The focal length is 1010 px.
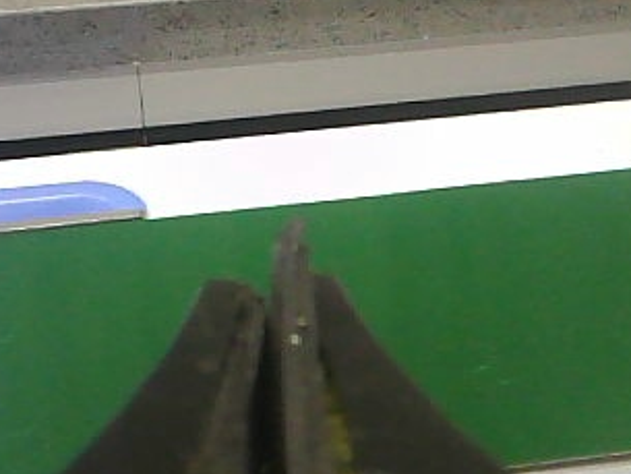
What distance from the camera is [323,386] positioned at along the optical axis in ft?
0.283

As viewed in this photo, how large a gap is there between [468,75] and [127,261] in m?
0.291

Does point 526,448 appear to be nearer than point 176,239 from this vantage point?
Yes

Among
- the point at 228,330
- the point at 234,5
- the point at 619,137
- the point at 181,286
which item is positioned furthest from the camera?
the point at 619,137

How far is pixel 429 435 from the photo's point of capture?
0.080m

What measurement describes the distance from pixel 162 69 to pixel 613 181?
0.864 ft

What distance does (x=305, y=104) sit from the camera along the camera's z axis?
0.608 meters

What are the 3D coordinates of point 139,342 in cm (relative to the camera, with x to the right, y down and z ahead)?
(-6.3, 3.7, 36.6)

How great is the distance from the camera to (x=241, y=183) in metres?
0.567

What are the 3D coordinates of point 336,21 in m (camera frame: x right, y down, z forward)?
(0.012, -0.123, 0.573)

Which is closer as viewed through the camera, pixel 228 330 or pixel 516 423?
pixel 228 330

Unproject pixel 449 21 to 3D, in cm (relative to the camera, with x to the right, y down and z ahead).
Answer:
(7.9, -12.5, 58.4)

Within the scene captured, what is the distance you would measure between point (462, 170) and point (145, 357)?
266mm

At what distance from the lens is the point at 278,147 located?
59.5cm

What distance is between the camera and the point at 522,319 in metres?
0.374

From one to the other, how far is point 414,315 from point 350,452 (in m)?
0.303

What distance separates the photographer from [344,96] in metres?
0.610

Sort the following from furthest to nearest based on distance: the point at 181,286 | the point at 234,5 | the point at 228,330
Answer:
1. the point at 234,5
2. the point at 181,286
3. the point at 228,330

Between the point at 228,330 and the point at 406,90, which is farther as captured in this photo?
the point at 406,90

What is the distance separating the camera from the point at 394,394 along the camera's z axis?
0.085 meters

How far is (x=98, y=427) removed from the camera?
33.5 centimetres

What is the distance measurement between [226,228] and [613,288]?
15.2 cm
